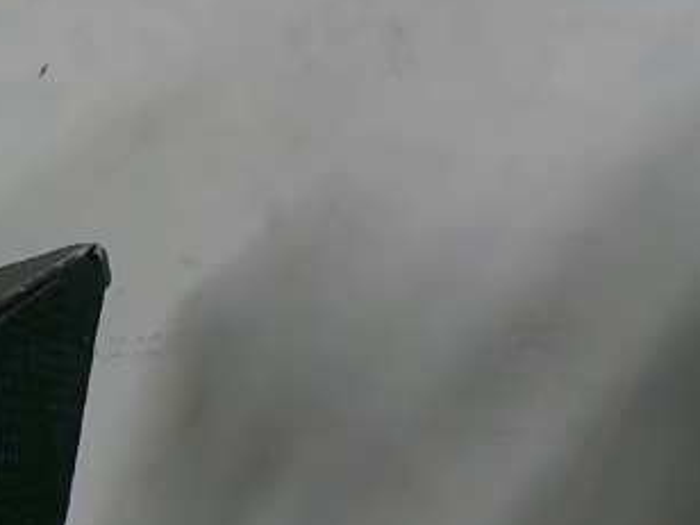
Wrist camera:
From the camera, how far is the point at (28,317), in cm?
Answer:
The depth is 8.0 centimeters.
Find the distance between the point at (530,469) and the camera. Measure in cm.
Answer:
About 10.7 centimeters.
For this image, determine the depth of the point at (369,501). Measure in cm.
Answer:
That's 10.9 centimeters.
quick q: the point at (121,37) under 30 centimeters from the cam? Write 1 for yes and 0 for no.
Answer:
1
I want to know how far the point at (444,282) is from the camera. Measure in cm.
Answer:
That's 12.3 centimeters.
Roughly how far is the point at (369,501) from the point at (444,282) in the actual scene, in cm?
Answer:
~3.1 centimeters
